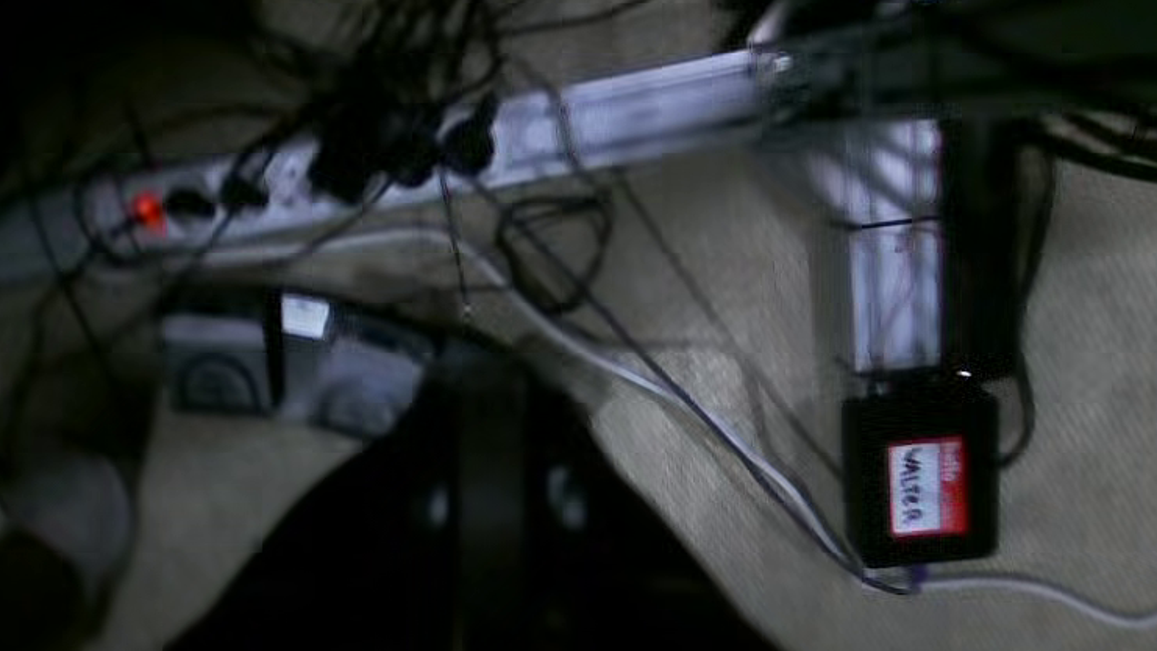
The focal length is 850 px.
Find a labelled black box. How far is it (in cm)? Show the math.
Pixel: (925, 487)
Endpoints: (918, 382), (927, 563)
Span in pixels = √((927 − 918)² + (563 − 382)²) = 181 px
True span ≈ 13.4 cm
Distance from the camera = focal length × true span / span in pixels = 850 × 13.4 / 181 = 62.9 cm
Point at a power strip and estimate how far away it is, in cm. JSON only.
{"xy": [294, 175], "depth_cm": 58.8}
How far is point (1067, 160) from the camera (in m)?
0.656
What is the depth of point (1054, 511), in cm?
73.0
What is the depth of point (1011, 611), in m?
0.760
